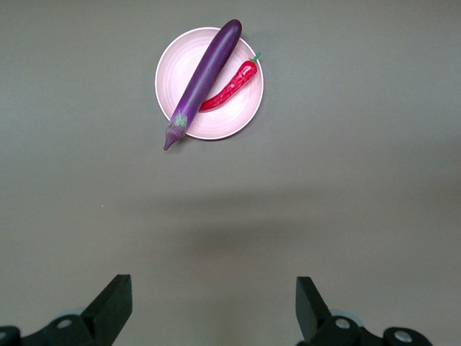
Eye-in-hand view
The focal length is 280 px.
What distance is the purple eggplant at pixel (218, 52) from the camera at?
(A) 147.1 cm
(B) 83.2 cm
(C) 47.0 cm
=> C
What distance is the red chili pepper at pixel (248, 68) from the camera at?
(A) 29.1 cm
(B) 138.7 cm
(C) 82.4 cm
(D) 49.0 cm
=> D
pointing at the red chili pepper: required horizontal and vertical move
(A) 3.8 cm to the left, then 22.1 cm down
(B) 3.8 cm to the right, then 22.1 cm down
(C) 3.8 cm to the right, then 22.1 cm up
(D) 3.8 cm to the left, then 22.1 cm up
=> C
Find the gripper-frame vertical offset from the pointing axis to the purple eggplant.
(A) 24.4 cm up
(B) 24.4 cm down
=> A
